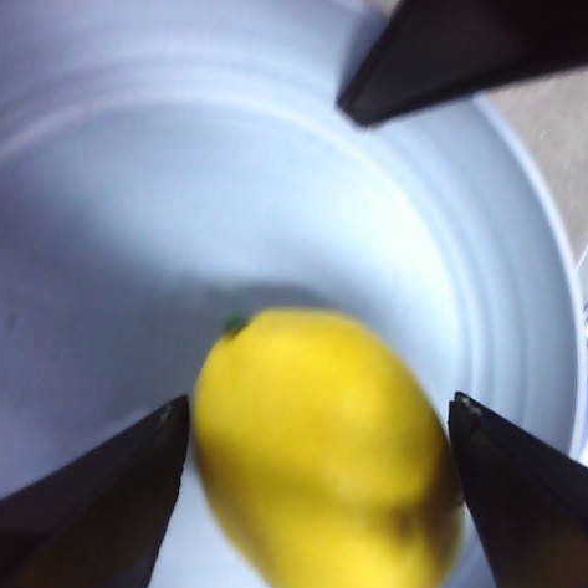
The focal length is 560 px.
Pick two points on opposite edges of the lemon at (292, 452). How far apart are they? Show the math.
True span: about 5.6 cm
Endpoints: (195, 452), (448, 452)
Span in the image = 448 - 195 = 253 px
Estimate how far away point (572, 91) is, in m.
0.305
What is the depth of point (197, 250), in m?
0.182
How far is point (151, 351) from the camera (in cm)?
17.1
